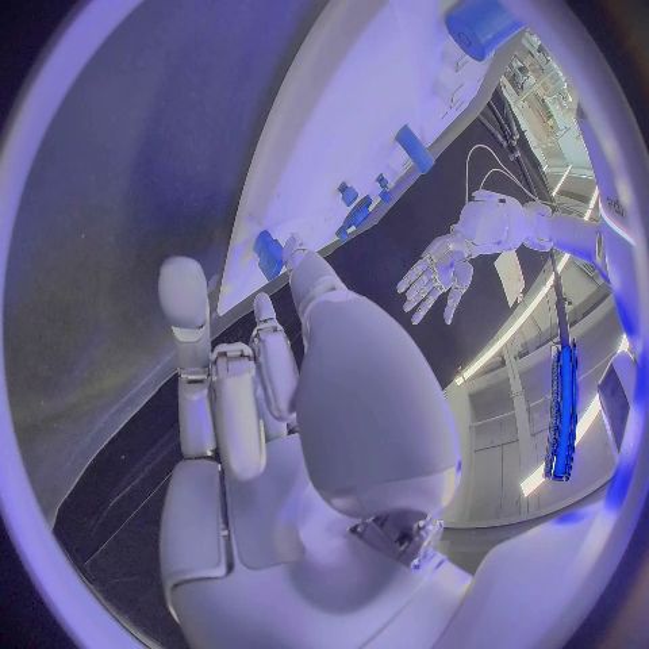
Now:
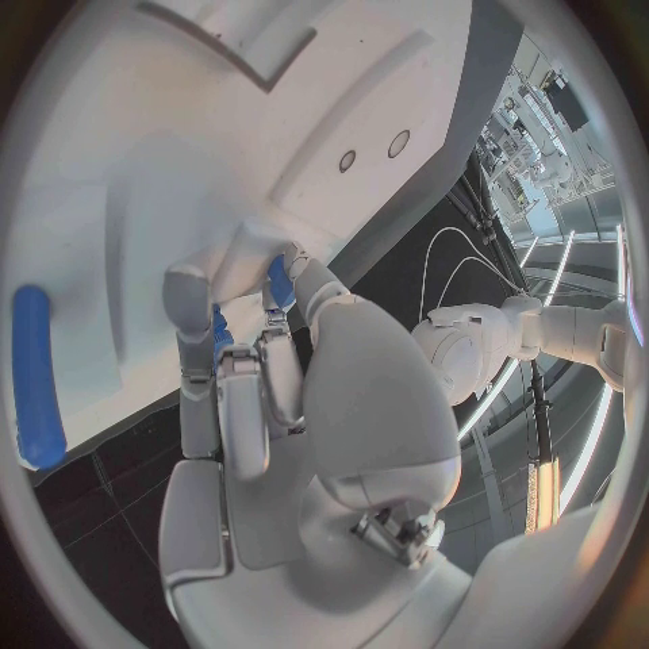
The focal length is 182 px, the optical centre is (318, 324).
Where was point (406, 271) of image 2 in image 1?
[445, 181]
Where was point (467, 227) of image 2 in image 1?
[495, 145]
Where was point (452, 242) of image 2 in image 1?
[482, 156]
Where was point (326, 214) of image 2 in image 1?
[426, 137]
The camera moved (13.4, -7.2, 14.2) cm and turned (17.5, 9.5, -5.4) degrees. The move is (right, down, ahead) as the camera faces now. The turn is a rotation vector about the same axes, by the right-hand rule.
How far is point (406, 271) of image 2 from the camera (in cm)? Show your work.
Match in image 1: (445, 181)
Lens distortion: too large to triangulate
Depth by eye ≈ 59.1 cm
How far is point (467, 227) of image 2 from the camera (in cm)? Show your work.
Match in image 1: (495, 145)
Lens distortion: too large to triangulate
Depth by eye ≈ 48.2 cm
